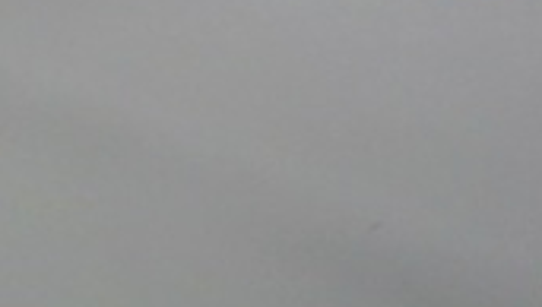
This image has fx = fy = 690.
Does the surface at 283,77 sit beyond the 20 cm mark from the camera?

Yes

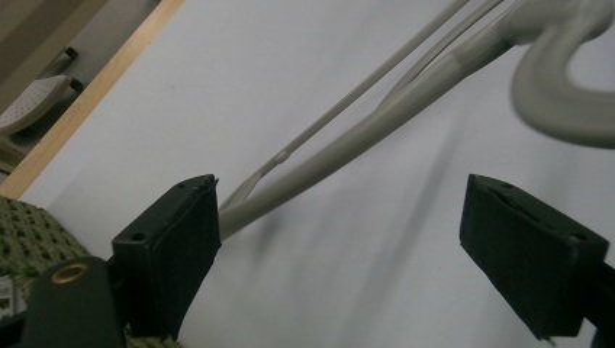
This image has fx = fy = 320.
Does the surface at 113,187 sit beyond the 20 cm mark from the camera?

Yes

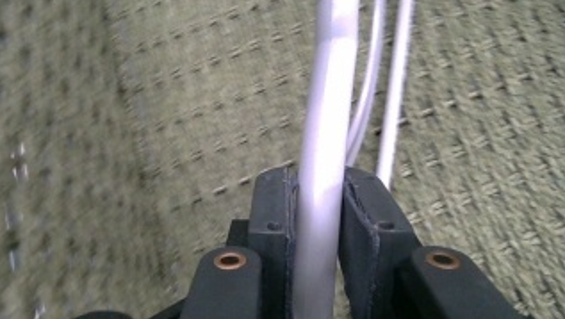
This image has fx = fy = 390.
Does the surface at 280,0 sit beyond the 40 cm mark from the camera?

No

